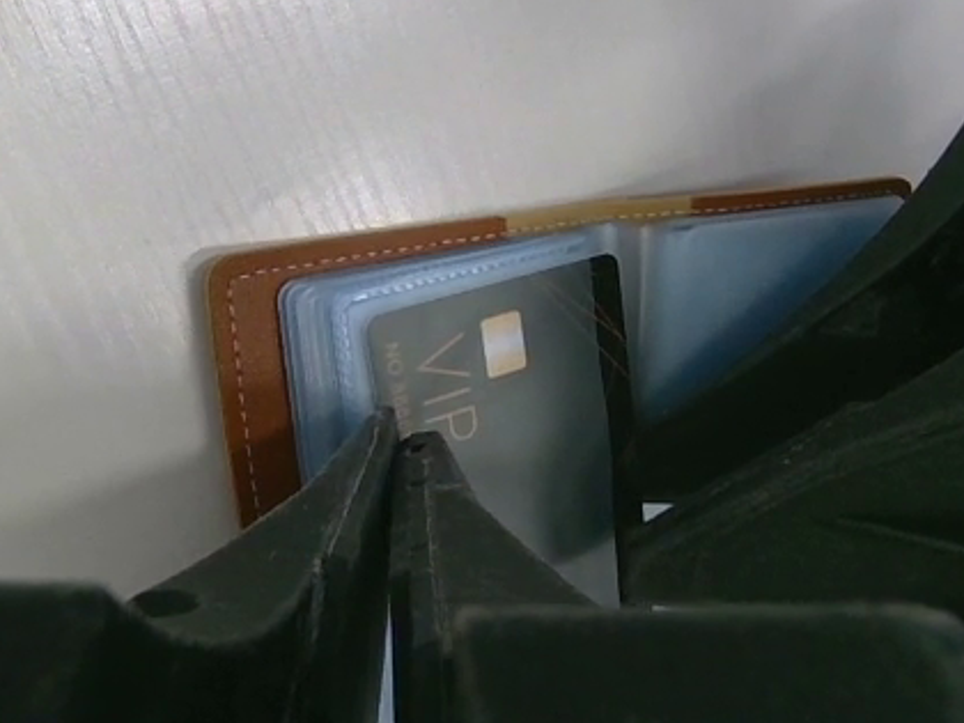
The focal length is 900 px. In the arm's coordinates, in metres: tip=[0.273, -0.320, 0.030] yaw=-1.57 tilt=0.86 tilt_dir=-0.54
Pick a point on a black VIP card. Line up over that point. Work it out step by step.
Black VIP card: at (508, 368)
Spot straight below the gripper: (355, 433)
Gap right in the picture ≈ 0.027 m
Gap up in the picture ≈ 0.010 m
Picture right, in the arm's axes = (cos(yaw), sin(yaw)) = (cos(-1.57), sin(-1.57)) = (0.001, -1.000)
Picture up, in the arm's axes = (-sin(yaw), cos(yaw)) = (1.000, 0.001)
Move = gap right × picture right + gap up × picture up = 0.027 × (0.001, -1.000) + 0.010 × (1.000, 0.001) = (0.010, -0.027) m
New position = tip + move = (0.273, -0.320) + (0.010, -0.027) = (0.283, -0.347) m
Length of the move = √(0.010² + (-0.027)²) = 0.029 m
Lined up before moving (within 0.02 m)? 0.029 ≥ 0.02, so no
